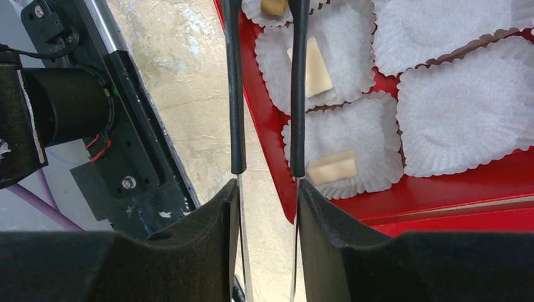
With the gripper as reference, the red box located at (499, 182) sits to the right.
